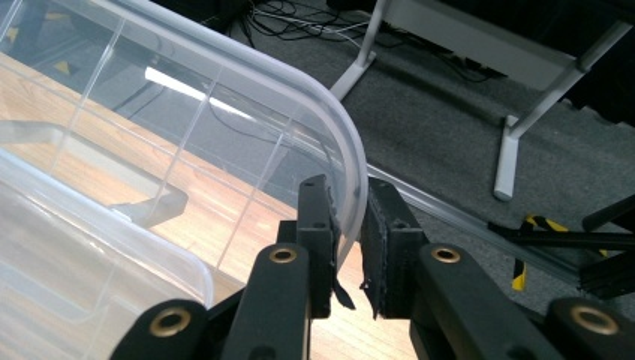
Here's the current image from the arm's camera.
Q: What's the depth of point x=610, y=80 in this frame (metres)? A rough figure will do. Format: JSON
A: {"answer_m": 1.5}
Q: From this vantage point, how far off is point x=265, y=21 (metres)? A rough figure will do. Format: JSON
A: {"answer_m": 1.6}
Q: In the actual world, point x=518, y=291 is how far from point x=560, y=186 (metres)? A rough figure will do. Format: JSON
A: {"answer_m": 0.6}
Q: Looking at this photo, what's the depth of point x=518, y=291 (metres)? A rough figure will do. Format: JSON
A: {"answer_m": 1.1}
Q: what depth is point x=548, y=105 at
In metres, please. A rough figure will do. Format: JSON
A: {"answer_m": 1.3}
Q: How far off is point x=559, y=44 from whoever took this picture (metres)? A rough figure will do. Format: JSON
A: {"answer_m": 1.3}
